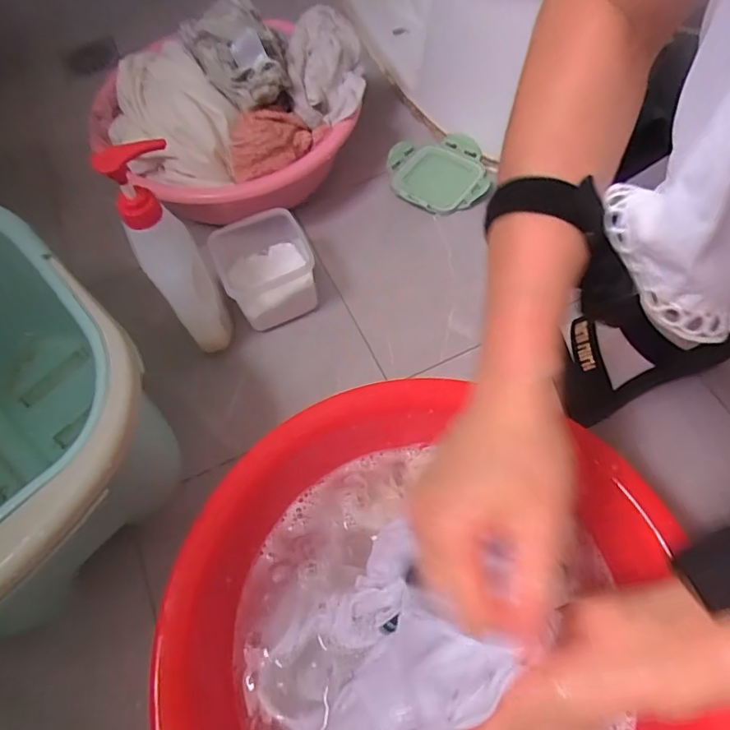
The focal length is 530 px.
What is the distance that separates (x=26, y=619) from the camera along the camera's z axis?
1.467 feet

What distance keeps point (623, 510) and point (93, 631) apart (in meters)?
0.472

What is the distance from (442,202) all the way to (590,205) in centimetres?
41.4

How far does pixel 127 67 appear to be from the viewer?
0.590 m

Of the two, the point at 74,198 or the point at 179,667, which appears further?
the point at 74,198

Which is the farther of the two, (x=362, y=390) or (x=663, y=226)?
(x=362, y=390)

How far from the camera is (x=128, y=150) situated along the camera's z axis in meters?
0.408

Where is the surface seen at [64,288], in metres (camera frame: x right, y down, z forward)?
(-0.230, -0.059, 0.402)

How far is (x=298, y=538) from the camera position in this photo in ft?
1.490

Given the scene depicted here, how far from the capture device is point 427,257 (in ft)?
2.198

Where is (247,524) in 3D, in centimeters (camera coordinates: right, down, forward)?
(-9.6, 13.2, 43.2)

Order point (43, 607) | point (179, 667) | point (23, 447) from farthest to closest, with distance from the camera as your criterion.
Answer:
1. point (23, 447)
2. point (43, 607)
3. point (179, 667)

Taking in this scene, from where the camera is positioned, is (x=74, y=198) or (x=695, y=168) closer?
(x=695, y=168)

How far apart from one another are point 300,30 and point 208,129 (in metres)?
0.173

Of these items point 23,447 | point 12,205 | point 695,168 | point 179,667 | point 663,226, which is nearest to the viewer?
point 695,168

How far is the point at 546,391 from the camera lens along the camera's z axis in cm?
25.9

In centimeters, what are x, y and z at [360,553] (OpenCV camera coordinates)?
(-0.4, 16.0, 44.7)

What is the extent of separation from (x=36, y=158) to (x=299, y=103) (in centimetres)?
40.7

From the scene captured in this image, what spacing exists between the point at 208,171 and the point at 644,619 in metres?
0.573

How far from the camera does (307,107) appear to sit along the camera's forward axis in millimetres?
636

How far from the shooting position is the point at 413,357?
598 mm

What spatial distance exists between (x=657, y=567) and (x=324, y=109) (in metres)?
0.581

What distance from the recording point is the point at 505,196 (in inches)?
11.94
